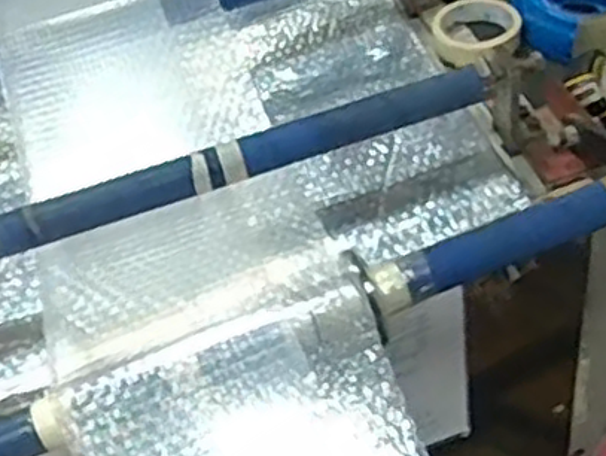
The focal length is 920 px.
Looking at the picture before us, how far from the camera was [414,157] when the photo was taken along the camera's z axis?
88.2 cm

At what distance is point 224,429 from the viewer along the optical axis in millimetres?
640

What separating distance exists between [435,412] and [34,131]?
1.648ft

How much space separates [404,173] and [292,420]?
0.316 metres

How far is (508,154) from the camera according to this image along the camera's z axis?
894 millimetres

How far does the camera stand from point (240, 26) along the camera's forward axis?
1102mm

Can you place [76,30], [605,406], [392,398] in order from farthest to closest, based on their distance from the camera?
[605,406]
[76,30]
[392,398]

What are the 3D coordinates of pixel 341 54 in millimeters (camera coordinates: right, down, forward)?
(43, -189, 1016)

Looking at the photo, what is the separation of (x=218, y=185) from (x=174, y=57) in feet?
0.634

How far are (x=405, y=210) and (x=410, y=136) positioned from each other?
0.090 metres

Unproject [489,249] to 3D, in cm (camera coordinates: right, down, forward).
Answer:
(14.1, 1.6, 69.0)

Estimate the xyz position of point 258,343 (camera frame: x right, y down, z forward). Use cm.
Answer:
(-3.1, 8.2, 65.6)

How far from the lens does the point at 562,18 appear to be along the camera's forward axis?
0.929 m

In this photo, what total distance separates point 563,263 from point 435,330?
0.142 m

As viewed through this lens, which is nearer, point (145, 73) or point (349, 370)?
point (349, 370)

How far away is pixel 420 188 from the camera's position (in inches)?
33.84

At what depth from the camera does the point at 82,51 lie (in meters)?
0.942

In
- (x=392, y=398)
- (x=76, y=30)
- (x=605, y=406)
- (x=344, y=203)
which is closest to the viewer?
(x=392, y=398)

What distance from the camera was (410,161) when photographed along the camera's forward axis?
0.880m

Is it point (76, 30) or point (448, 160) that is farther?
point (76, 30)

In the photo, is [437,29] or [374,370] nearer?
[374,370]

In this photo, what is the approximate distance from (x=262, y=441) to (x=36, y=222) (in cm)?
28.2

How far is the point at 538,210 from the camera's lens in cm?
69.7
